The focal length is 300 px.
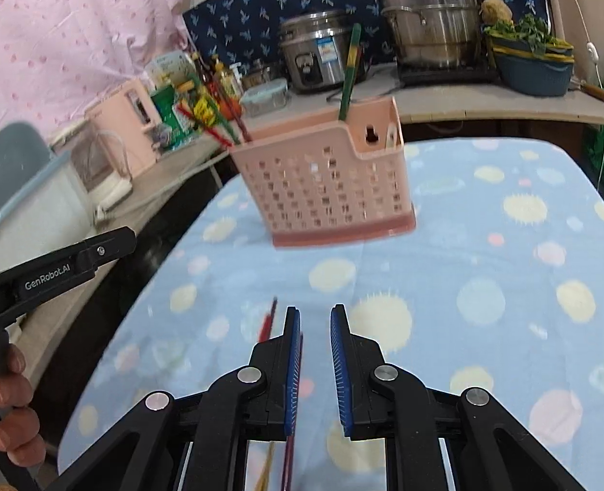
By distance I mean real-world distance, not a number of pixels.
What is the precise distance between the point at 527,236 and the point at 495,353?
0.152 metres

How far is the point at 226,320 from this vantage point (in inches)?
12.83

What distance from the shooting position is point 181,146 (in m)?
0.751

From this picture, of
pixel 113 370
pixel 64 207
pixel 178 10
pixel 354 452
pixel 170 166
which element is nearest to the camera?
pixel 354 452

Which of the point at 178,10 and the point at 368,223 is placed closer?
the point at 368,223

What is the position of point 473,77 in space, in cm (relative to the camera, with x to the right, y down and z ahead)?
(44.0, -43.5, 59.1)

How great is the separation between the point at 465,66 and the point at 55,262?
2.868 feet

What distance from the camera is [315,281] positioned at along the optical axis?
1.074ft

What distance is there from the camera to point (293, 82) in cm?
85.4

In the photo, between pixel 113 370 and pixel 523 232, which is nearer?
pixel 523 232

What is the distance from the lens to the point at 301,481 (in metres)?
0.174

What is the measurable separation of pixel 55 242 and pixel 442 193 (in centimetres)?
63.4

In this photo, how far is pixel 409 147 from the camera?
0.491 m

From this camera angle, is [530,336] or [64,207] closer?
[530,336]

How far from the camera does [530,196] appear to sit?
0.306 meters

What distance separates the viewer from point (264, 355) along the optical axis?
0.298 feet

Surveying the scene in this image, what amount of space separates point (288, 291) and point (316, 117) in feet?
0.663

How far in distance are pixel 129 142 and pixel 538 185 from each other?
0.875m

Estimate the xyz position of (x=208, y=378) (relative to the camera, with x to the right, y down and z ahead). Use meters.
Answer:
(-0.096, 0.135, 0.272)

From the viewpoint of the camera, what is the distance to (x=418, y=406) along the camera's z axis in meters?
0.062

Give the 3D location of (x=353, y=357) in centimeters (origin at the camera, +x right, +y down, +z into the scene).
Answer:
(1.5, 3.4, 8.6)

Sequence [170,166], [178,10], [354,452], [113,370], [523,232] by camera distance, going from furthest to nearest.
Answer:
[178,10] → [170,166] → [113,370] → [523,232] → [354,452]

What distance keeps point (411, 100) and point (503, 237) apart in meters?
0.464
